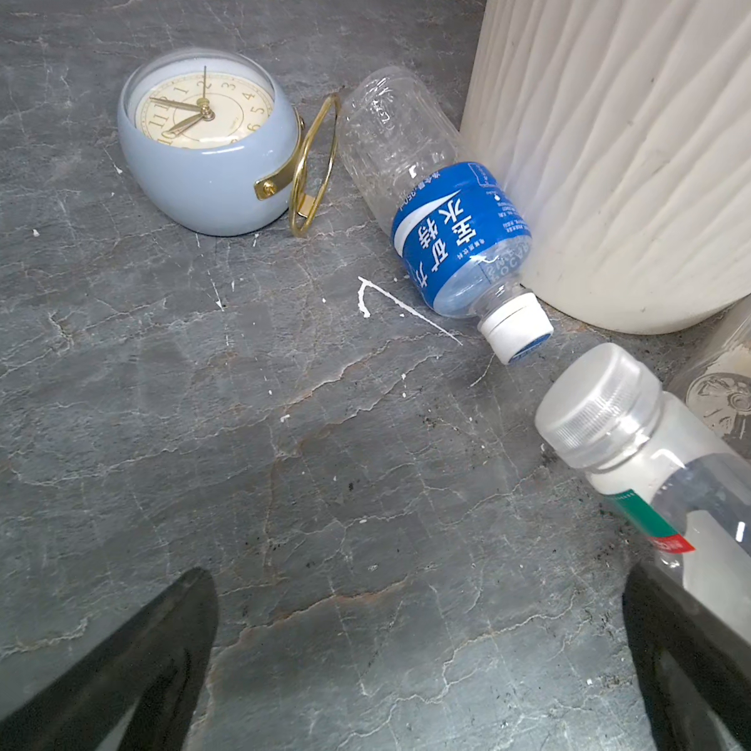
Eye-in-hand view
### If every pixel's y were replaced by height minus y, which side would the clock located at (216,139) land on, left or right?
left

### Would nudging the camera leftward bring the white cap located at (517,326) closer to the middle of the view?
no

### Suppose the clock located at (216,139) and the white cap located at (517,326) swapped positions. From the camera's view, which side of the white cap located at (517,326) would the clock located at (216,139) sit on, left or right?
right

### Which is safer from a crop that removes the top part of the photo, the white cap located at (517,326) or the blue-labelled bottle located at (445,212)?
the white cap

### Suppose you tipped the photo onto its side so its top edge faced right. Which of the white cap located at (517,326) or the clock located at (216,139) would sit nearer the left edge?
the white cap

